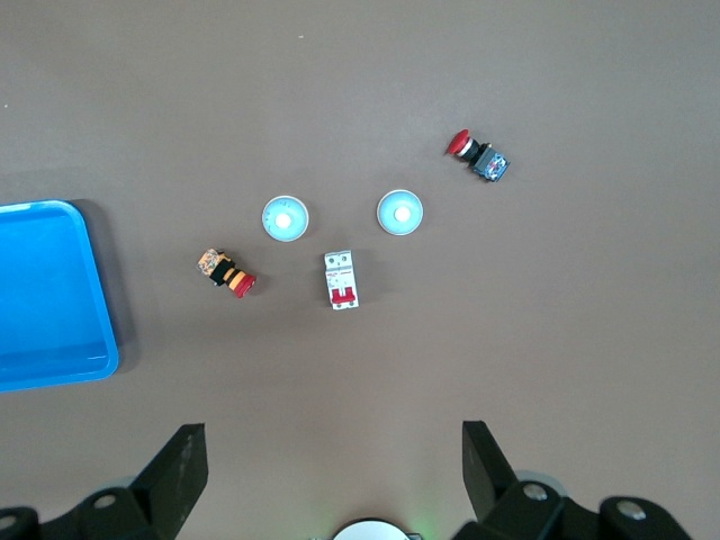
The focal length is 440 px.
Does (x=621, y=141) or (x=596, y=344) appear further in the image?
(x=596, y=344)

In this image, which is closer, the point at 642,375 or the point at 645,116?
the point at 645,116

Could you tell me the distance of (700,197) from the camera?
623 mm

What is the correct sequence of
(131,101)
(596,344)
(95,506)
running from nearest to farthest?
(95,506), (131,101), (596,344)

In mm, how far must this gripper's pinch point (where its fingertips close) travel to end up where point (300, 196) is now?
485

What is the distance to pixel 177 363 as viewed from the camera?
2.167 ft

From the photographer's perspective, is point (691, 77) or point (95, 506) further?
point (691, 77)

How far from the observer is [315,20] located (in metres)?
0.56

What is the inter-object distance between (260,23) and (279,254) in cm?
30.7

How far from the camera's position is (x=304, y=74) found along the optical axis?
0.58 m

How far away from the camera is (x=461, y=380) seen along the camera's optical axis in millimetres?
678

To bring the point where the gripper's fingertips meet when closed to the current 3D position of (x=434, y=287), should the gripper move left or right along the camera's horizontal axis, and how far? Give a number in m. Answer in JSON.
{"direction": "right", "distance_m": 0.117}

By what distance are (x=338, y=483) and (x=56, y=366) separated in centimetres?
47.0

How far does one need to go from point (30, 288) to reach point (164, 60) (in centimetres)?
38.0

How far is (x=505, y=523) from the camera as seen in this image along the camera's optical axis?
92 millimetres

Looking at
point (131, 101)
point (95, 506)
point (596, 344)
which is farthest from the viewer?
point (596, 344)

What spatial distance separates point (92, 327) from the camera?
0.64 meters

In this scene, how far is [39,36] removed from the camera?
559 millimetres

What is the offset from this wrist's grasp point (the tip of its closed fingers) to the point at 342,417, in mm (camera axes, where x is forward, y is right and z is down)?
(523, -21, 171)

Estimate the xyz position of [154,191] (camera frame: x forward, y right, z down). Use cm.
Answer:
(60.5, -29.0, -11.2)

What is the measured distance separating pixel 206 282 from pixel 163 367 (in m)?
0.15

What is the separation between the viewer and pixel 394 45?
1.873 ft

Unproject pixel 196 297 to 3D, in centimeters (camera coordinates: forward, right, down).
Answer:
(63.9, -24.4, 3.8)

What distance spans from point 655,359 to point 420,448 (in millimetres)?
396

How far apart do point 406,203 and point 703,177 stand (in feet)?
1.42

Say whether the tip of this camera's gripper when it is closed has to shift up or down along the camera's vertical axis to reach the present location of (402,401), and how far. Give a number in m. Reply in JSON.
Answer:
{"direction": "down", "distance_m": 0.143}

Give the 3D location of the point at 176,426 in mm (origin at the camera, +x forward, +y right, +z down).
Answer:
(684, -295, 245)
